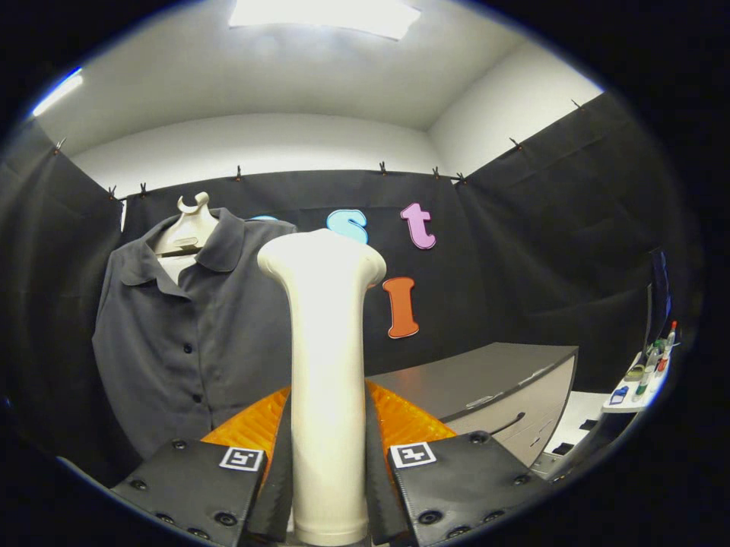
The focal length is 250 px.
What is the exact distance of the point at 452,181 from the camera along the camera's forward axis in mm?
1682

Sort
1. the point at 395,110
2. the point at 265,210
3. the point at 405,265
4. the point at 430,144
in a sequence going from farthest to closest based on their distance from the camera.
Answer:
1. the point at 430,144
2. the point at 395,110
3. the point at 405,265
4. the point at 265,210

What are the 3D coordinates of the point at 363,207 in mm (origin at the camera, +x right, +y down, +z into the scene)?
(-3, -416, 1318)

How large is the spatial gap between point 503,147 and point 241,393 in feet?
7.40

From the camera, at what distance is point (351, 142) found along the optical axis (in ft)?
6.81

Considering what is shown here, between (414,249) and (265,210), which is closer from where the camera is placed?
(265,210)

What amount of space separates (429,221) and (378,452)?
4.855 feet

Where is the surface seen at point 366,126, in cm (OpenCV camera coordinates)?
(8.6, -179.2, 221.6)

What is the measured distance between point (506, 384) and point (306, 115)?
9.308 feet

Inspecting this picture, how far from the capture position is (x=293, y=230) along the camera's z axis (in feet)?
1.47

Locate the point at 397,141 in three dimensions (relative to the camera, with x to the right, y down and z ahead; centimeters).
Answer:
(39.1, -158.5, 226.9)

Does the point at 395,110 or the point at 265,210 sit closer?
the point at 265,210

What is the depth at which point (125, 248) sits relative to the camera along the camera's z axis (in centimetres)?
32.4

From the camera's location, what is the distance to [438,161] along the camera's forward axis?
2.36 meters

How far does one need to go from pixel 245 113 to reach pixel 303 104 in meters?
0.61

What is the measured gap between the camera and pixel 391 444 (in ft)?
0.24

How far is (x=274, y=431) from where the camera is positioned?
80 millimetres

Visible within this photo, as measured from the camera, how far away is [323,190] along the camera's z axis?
4.199 feet

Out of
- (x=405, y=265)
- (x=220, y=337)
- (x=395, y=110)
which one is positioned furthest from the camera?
(x=395, y=110)

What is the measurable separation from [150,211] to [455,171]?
2.48 meters

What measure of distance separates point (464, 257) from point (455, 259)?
7.6cm

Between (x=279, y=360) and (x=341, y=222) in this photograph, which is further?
(x=341, y=222)

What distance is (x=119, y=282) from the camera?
11.19 inches
